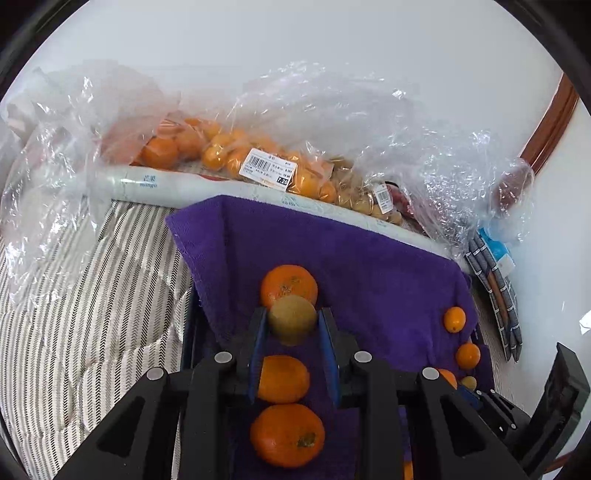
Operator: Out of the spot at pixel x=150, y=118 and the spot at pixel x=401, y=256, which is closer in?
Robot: The spot at pixel x=150, y=118
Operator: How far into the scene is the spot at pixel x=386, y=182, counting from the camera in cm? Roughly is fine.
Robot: 28 cm
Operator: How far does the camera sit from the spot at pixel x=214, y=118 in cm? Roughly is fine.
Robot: 23 cm
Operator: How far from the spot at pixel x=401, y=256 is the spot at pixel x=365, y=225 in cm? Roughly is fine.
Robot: 6 cm
